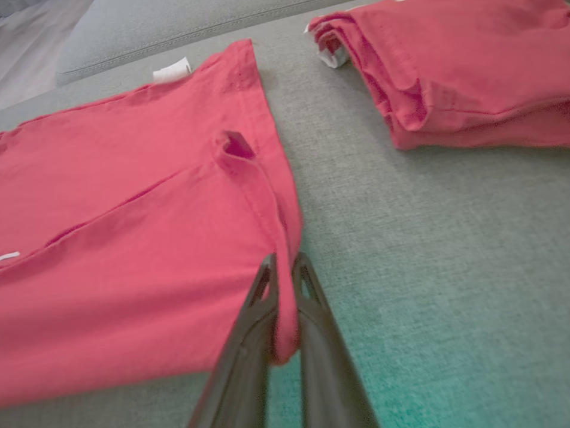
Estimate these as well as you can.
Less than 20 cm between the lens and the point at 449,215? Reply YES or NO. YES
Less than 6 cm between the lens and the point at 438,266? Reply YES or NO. NO
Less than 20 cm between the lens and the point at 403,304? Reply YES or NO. YES
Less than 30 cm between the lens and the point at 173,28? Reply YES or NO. NO
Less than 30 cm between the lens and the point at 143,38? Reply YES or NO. NO
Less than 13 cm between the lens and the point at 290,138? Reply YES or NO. NO
